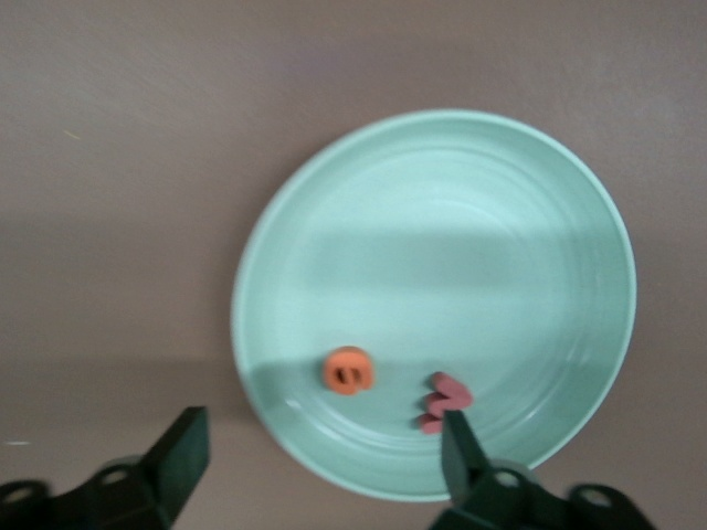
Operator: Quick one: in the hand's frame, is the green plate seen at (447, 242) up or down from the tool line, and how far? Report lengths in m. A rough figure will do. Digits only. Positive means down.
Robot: -0.07
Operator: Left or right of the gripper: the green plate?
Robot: right
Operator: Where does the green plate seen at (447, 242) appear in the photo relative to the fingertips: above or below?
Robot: above
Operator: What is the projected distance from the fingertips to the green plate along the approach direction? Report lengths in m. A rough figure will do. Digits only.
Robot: 0.06
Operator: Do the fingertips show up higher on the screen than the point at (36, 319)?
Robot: no
